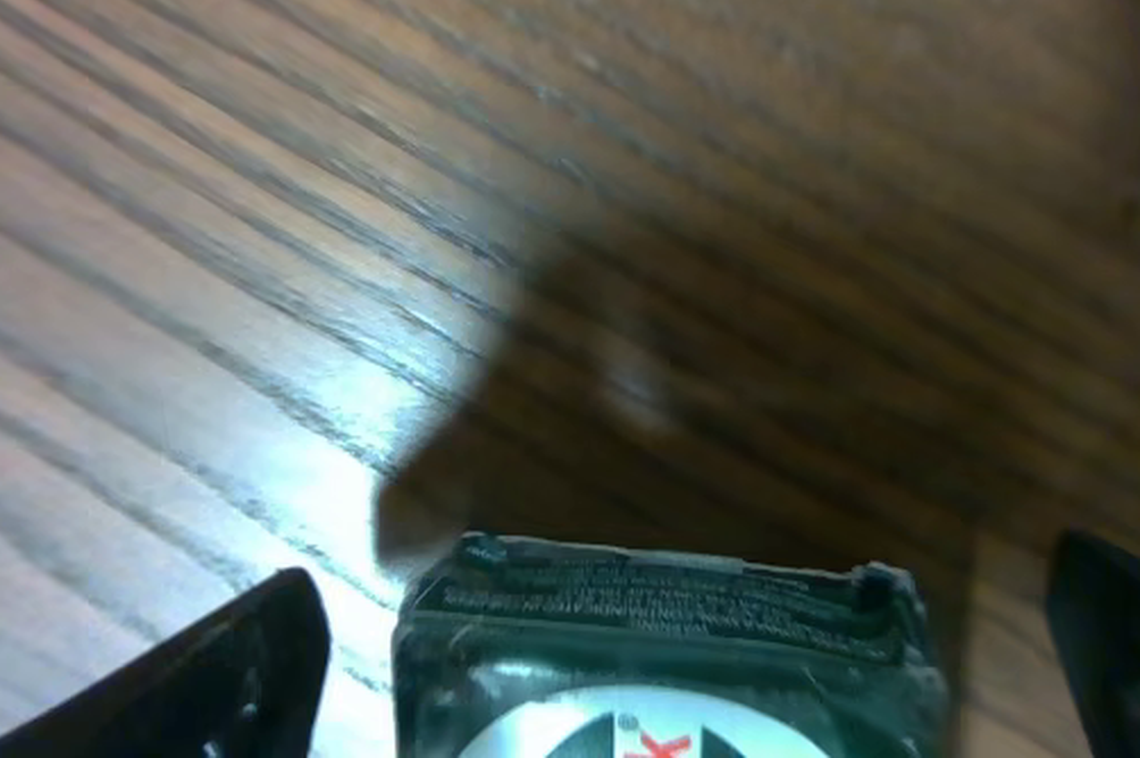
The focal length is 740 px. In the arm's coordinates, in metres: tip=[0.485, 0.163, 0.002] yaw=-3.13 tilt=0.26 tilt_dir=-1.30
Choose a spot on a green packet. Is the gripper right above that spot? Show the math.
Green packet: at (587, 652)
Where the gripper would land: (661, 616)
Offset right in the picture ≈ -0.007 m
Offset up in the picture ≈ 0.004 m
Picture right, in the arm's axes = (cos(yaw), sin(yaw)) = (cos(-3.13), sin(-3.13)) = (-1.000, -0.012)
Picture up, in the arm's axes = (-sin(yaw), cos(yaw)) = (0.012, -1.000)
Move = offset right × picture right + offset up × picture up = -0.007 × (-1.000, -0.012) + 0.004 × (0.012, -1.000) = (0.007, -0.004) m
New position = tip + move = (0.485, 0.163) + (0.007, -0.004) = (0.492, 0.159) m
Length of the move = √(0.007² + (-0.004)²) = 0.008 m
Lined up (within 0.02 m)? 0.008 < 0.02, so yes
